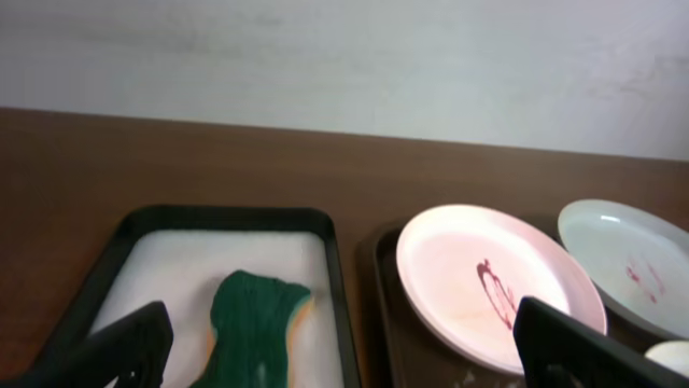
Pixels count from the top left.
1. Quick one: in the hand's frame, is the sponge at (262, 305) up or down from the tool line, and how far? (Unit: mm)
down: 113
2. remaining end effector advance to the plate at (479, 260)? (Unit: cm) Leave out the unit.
22.2
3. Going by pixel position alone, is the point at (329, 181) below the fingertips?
no
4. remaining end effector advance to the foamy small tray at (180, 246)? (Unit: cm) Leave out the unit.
20.0
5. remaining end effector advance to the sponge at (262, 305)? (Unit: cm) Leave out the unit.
12.3
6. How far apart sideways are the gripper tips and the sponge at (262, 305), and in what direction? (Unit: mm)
left: 61
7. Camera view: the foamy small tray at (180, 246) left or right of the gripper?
left
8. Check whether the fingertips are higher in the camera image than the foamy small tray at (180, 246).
no
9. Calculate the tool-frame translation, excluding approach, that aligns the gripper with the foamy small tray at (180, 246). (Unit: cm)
left: 15.4 / down: 11.4
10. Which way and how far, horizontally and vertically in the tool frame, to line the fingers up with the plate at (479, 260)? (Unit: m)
right: 0.138 / down: 0.146
